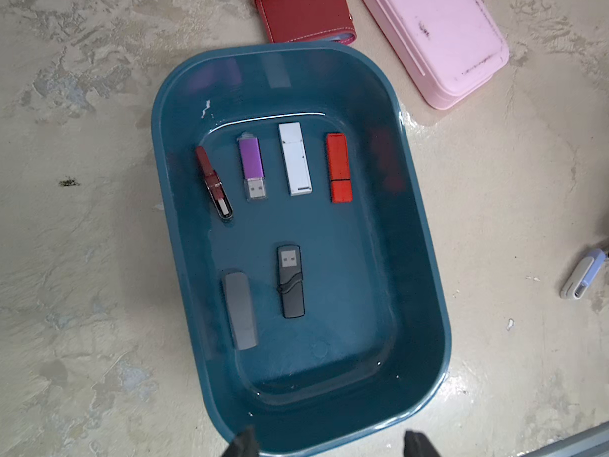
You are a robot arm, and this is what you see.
- the teal storage box depth (from camera): 250 millimeters
- the lilac-white drive distance from lens: 327 millimeters
- physical length of the teal storage box: 243 millimeters
- the teal storage box width: 164 millimeters
- distance the lilac-white drive at column 583, row 275 to the teal storage box at column 419, row 280: 196 millimeters
